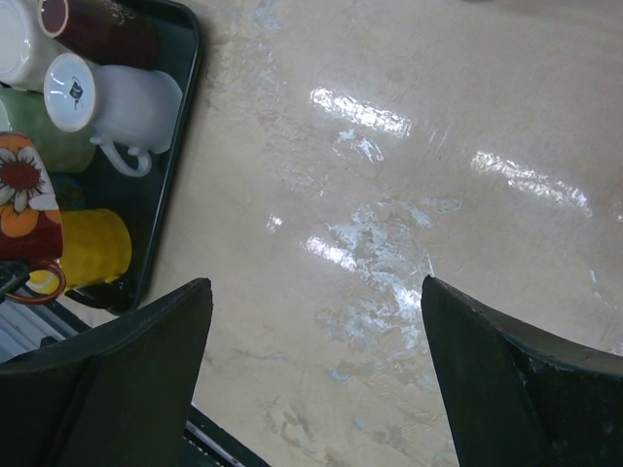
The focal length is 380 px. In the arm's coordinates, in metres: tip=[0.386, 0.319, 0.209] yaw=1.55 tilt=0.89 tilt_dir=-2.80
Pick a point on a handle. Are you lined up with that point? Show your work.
Handle: pixel (102, 141)
Going straight down, the gripper lands at: (408, 246)
Gap right in the picture ≈ -0.271 m
Gap up in the picture ≈ 0.096 m
Picture right, in the arm's axes = (cos(yaw), sin(yaw)) = (cos(1.55), sin(1.55)) = (0.021, 1.000)
Picture up, in the arm's axes = (-sin(yaw), cos(yaw)) = (-1.000, 0.021)
Move = gap right * picture right + gap up * picture up = -0.271 * (0.021, 1.000) + 0.096 * (-1.000, 0.021) = (-0.102, -0.269) m
Target = tip + move = (0.386, 0.319) + (-0.102, -0.269) = (0.284, 0.050) m
Length of the move = sqrt((-0.102)^2 + (-0.269)^2) = 0.288 m
Lined up (within 0.02 m)? 0.288 >= 0.02, so no
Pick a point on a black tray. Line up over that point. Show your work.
Black tray: pixel (137, 198)
Going straight down, the gripper lands at: (408, 246)
Gap right in the picture ≈ -0.307 m
Gap up in the picture ≈ 0.046 m
Picture right, in the arm's axes = (cos(yaw), sin(yaw)) = (cos(1.55), sin(1.55)) = (0.021, 1.000)
Picture up, in the arm's axes = (-sin(yaw), cos(yaw)) = (-1.000, 0.021)
Move = gap right * picture right + gap up * picture up = -0.307 * (0.021, 1.000) + 0.046 * (-1.000, 0.021) = (-0.052, -0.306) m
Target = tip + move = (0.386, 0.319) + (-0.052, -0.306) = (0.334, 0.013) m
Length of the move = sqrt((-0.052)^2 + (-0.306)^2) = 0.310 m
Already lined up (within 0.02 m)? 0.310 >= 0.02, so no
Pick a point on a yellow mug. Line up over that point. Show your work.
Yellow mug: pixel (95, 257)
Going straight down, the gripper lands at: (408, 246)
Gap right in the picture ≈ -0.325 m
Gap up in the picture ≈ -0.018 m
Picture right, in the arm's axes = (cos(yaw), sin(yaw)) = (cos(1.55), sin(1.55)) = (0.021, 1.000)
Picture up, in the arm's axes = (-sin(yaw), cos(yaw)) = (-1.000, 0.021)
Move = gap right * picture right + gap up * picture up = -0.325 * (0.021, 1.000) + (-0.018) * (-1.000, 0.021) = (0.011, -0.325) m
Target = tip + move = (0.386, 0.319) + (0.011, -0.325) = (0.397, -0.006) m
Length of the move = sqrt(0.011^2 + (-0.325)^2) = 0.325 m
Already lined up (within 0.02 m)? 0.325 >= 0.02, so no
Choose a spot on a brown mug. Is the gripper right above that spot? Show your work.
Brown mug: pixel (104, 31)
Going straight down, the gripper lands at: (408, 246)
Gap right in the picture ≈ -0.267 m
Gap up in the picture ≈ 0.197 m
Picture right, in the arm's axes = (cos(yaw), sin(yaw)) = (cos(1.55), sin(1.55)) = (0.021, 1.000)
Picture up, in the arm's axes = (-sin(yaw), cos(yaw)) = (-1.000, 0.021)
Move = gap right * picture right + gap up * picture up = -0.267 * (0.021, 1.000) + 0.197 * (-1.000, 0.021) = (-0.203, -0.263) m
Target = tip + move = (0.386, 0.319) + (-0.203, -0.263) = (0.183, 0.056) m
Length of the move = sqrt((-0.203)^2 + (-0.263)^2) = 0.332 m
Lined up (within 0.02 m)? 0.332 >= 0.02, so no
